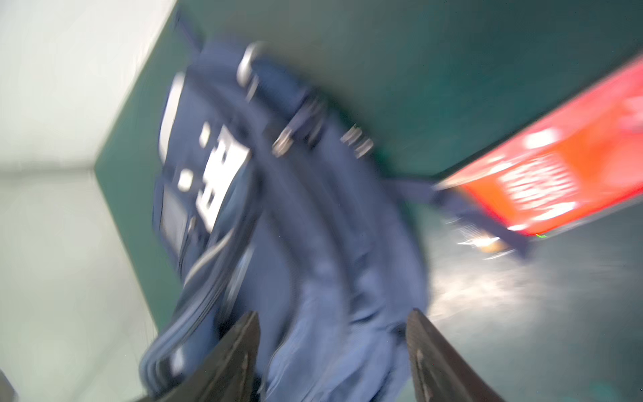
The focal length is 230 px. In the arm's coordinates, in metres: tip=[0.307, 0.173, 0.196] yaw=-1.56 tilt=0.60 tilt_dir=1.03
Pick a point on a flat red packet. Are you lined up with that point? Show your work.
Flat red packet: pixel (543, 167)
Where the gripper would land if lowered straight down: (409, 218)
Error right in the image ≈ 0.105 m
Error up in the image ≈ 0.055 m
Image right, in the arm's axes = (cos(yaw), sin(yaw)) = (cos(-1.56), sin(-1.56)) = (0.011, -1.000)
Image up, in the arm's axes = (-sin(yaw), cos(yaw)) = (1.000, 0.011)
Move = error right × image right + error up × image up = 0.105 × (0.011, -1.000) + 0.055 × (1.000, 0.011) = (0.056, -0.104) m
Target = tip + move = (0.307, 0.173) + (0.056, -0.104) = (0.363, 0.069) m
Distance to move = √(0.056² + (-0.104)²) = 0.118 m
Lined up (within 0.02 m)? 0.118 ≥ 0.02, so no
